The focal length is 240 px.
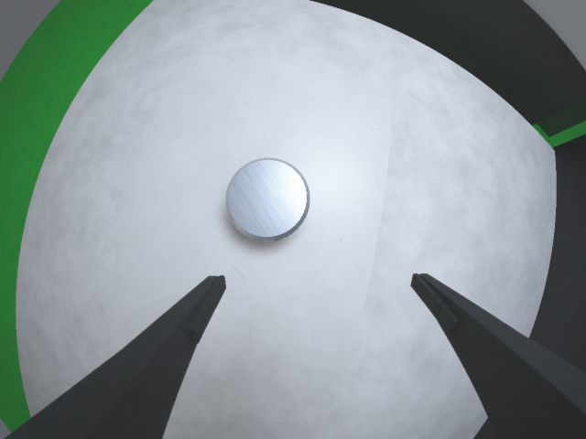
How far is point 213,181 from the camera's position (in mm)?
266

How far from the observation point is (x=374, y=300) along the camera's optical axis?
0.259 m

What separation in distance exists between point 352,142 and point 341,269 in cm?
15.2

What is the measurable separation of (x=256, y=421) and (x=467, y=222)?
395 millimetres

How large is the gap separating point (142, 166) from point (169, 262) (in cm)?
13.1

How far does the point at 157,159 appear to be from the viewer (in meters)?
0.268

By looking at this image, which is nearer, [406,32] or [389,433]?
[389,433]

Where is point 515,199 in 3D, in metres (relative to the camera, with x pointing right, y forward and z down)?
(0.374, 0.279, -0.033)

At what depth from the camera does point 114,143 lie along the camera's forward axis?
270 mm

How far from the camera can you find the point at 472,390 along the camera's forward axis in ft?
0.804

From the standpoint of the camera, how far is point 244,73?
0.283 metres

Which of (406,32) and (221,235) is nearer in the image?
(221,235)

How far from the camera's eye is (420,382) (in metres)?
0.247

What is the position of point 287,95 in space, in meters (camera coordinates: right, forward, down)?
(-0.006, 0.280, -0.160)

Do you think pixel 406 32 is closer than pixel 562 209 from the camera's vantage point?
No

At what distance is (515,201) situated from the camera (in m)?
0.279

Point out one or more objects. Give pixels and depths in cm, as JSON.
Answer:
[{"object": "can", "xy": [267, 199], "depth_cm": 23.0}]

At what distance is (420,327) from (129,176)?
431mm
